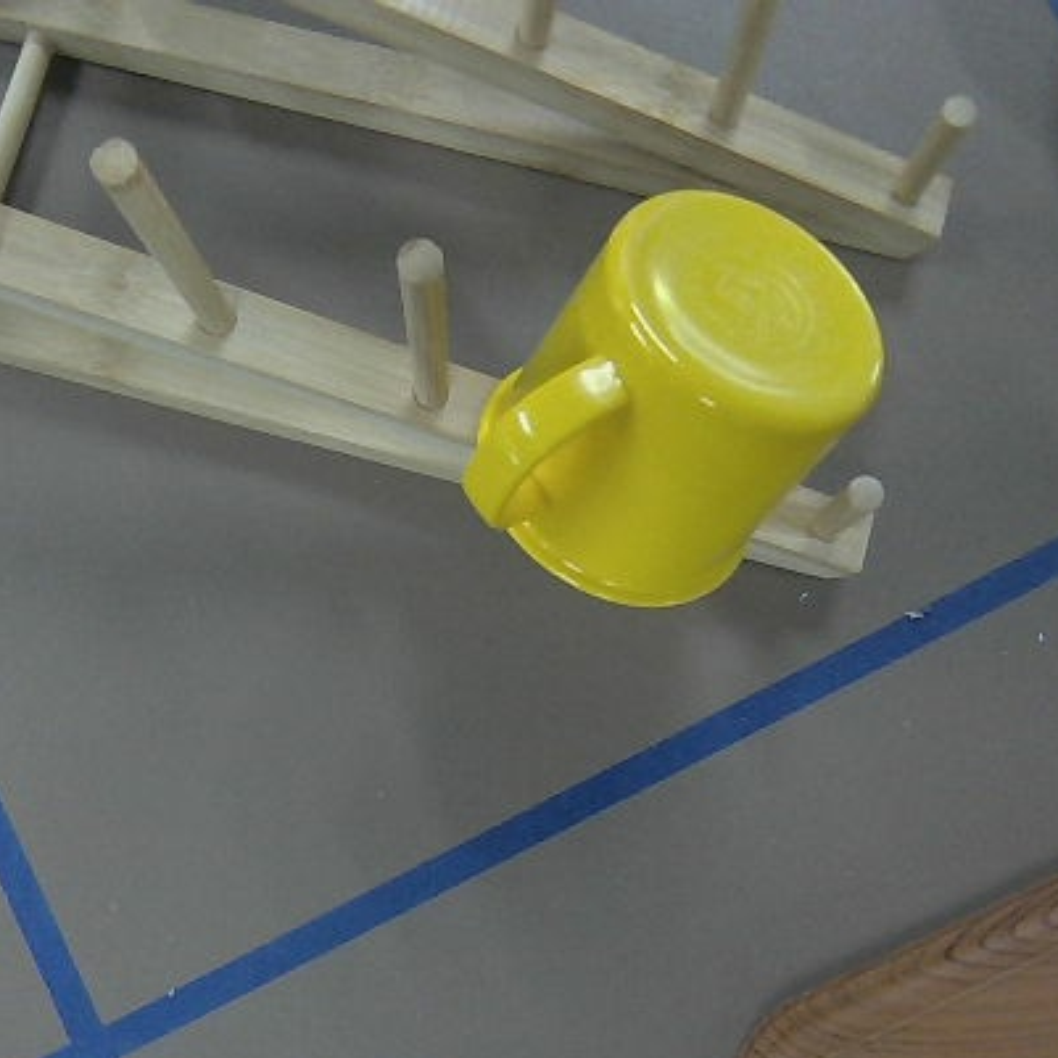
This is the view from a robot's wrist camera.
Input: In the real world, how wide is the yellow cup?
Options: 0.063 metres | 0.119 metres
Output: 0.063 metres
Input: What distance is the yellow cup from the camera at?
Options: 0.246 metres | 0.174 metres
Output: 0.246 metres
Input: Tell me the actual length of the yellow cup.
Options: 0.057 metres | 0.094 metres | 0.156 metres
Output: 0.094 metres
